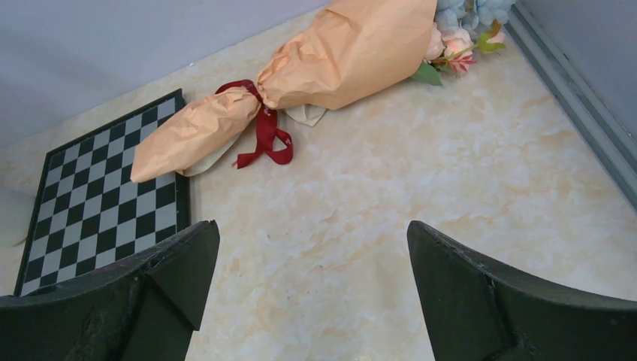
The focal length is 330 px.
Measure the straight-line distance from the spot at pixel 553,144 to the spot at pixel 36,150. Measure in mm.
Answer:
930 mm
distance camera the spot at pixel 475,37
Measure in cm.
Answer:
41 cm
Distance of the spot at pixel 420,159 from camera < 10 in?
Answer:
no
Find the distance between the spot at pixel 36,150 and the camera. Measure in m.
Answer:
0.69 m
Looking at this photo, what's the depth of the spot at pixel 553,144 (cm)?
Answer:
35 cm
